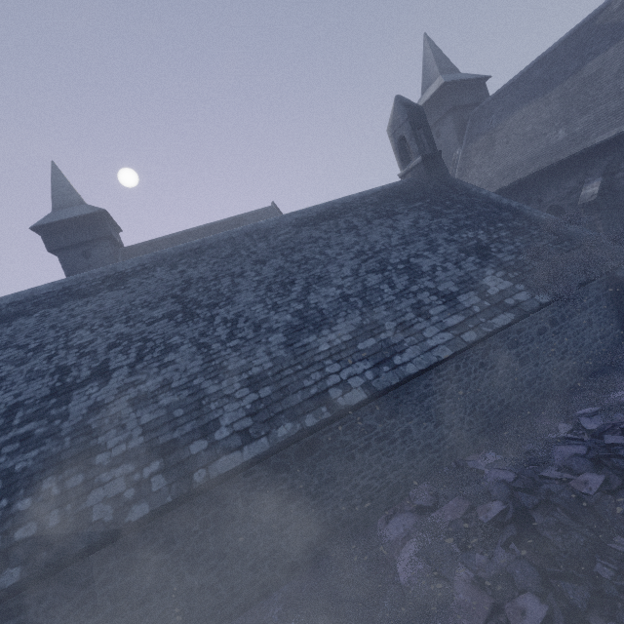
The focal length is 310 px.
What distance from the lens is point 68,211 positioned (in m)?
20.9

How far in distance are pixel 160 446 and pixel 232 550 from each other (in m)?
2.59

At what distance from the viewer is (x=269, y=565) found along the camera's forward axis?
6.59m

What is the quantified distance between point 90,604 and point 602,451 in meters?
10.2

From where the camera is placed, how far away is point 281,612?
6.12 m

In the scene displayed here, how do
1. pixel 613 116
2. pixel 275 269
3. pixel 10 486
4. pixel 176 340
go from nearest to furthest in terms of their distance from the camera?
pixel 10 486 < pixel 176 340 < pixel 275 269 < pixel 613 116

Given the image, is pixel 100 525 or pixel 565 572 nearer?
pixel 565 572

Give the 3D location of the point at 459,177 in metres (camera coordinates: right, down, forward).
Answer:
(10.15, -9.21, 21.44)

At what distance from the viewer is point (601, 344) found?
33.6ft

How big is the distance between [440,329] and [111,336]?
9.44m

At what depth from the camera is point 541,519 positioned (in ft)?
17.6

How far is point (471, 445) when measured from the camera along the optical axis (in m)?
8.39

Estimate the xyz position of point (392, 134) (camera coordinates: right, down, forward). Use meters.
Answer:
(4.19, -9.28, 16.27)

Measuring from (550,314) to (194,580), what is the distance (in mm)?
11442

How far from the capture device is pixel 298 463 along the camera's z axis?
6.88m

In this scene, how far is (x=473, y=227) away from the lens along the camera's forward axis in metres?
12.3

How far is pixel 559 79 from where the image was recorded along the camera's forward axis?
15984 millimetres

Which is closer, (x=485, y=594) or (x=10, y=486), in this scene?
(x=485, y=594)

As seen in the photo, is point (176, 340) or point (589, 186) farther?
point (589, 186)

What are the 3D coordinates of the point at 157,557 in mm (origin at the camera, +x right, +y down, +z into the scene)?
(-2943, 4670, 5941)

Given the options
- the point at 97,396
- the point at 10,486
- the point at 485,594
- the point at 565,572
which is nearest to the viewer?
the point at 565,572

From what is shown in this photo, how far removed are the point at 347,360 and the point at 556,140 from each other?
53.2ft

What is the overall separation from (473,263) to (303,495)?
29.3ft
